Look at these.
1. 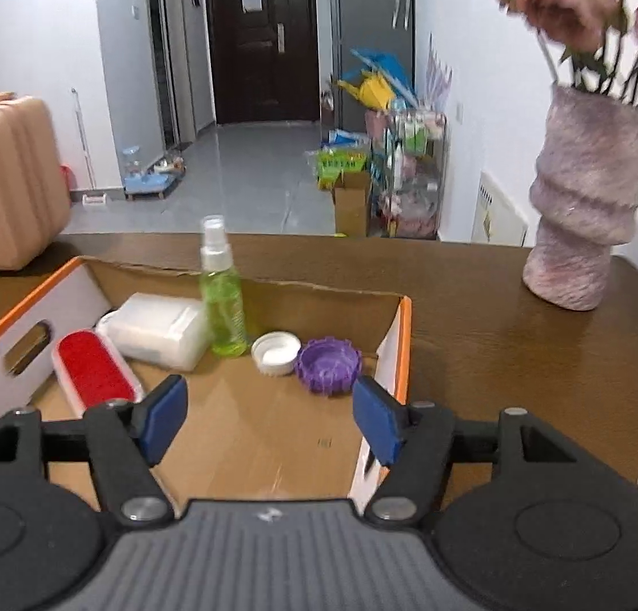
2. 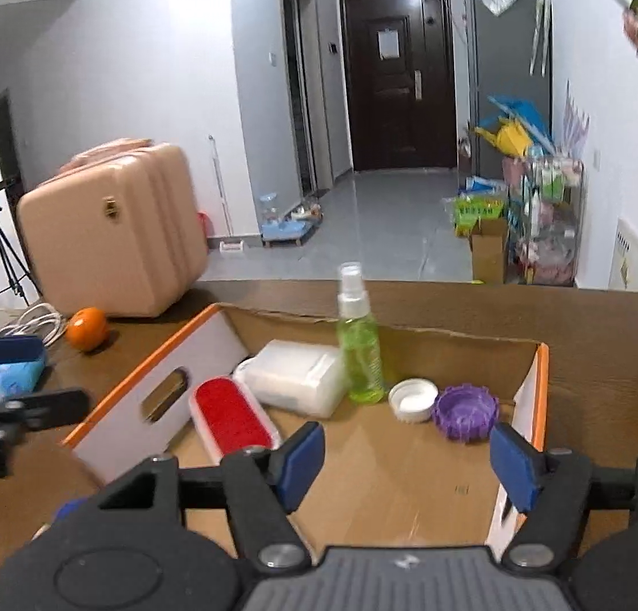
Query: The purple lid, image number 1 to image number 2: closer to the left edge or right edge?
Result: right edge
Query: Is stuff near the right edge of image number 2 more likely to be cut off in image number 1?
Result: no
